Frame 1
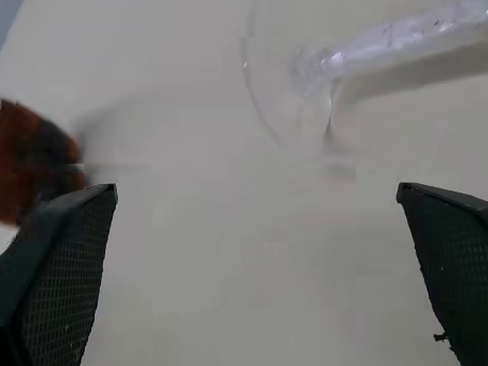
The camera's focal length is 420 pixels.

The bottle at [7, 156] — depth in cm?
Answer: 29.8 centimeters
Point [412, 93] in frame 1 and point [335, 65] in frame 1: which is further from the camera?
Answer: point [335, 65] in frame 1
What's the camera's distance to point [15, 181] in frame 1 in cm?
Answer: 30.5 centimeters
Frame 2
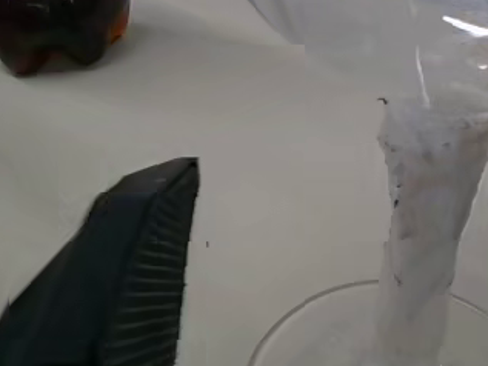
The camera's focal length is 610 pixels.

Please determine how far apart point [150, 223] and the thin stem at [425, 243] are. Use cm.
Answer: 4.7 centimeters
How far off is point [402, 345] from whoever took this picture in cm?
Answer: 13.0 centimeters
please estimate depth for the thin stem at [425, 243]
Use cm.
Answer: 9.9 centimeters
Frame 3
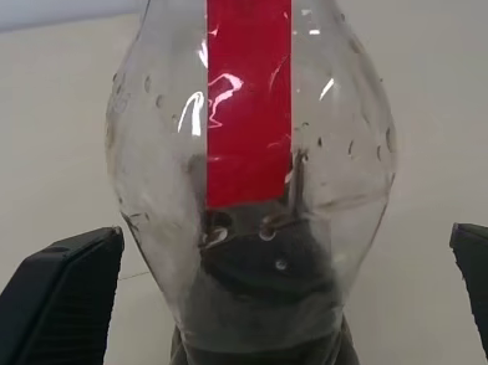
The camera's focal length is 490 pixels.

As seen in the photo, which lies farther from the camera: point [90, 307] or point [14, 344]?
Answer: point [90, 307]
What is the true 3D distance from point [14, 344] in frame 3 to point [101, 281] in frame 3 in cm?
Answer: 2.8 centimeters
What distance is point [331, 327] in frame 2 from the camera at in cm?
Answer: 15.0 centimeters
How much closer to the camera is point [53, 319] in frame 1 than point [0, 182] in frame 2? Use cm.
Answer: 14.2 centimeters
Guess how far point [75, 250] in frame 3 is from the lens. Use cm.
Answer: 8.2 centimeters
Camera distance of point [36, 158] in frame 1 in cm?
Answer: 31.7 centimeters
